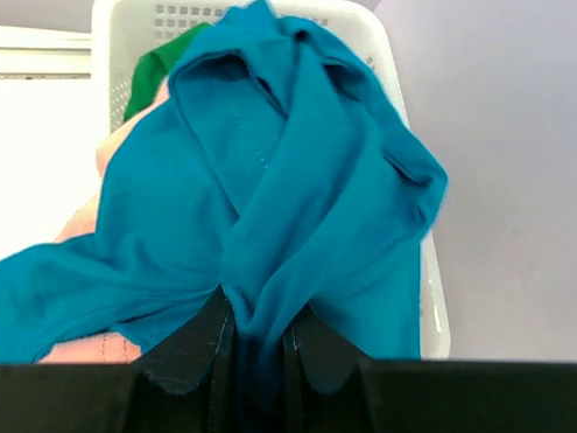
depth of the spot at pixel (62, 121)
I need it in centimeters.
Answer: 42.4
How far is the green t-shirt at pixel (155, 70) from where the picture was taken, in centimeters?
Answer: 35.9
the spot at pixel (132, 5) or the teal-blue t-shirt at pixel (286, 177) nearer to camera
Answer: teal-blue t-shirt at pixel (286, 177)
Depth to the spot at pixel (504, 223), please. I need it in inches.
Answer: 15.1
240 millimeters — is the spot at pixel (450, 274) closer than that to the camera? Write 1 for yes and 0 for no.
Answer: 0
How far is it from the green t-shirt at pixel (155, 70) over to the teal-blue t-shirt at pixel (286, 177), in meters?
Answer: 0.277
